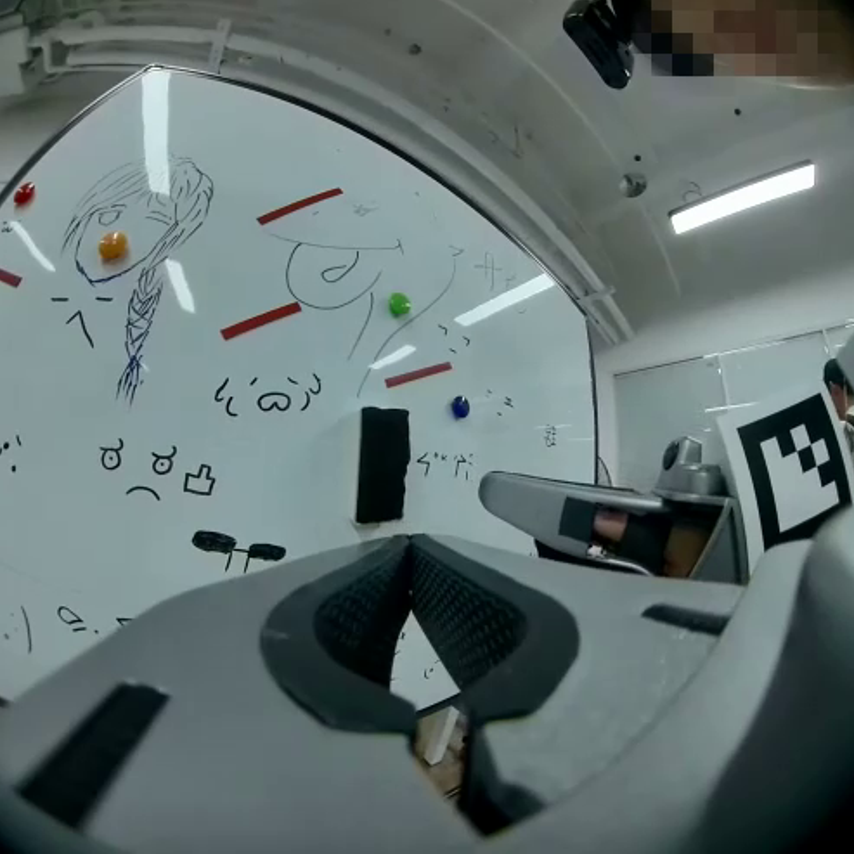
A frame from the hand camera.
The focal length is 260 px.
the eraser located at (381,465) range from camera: 27.3 cm.
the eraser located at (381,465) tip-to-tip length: 12.1 cm.
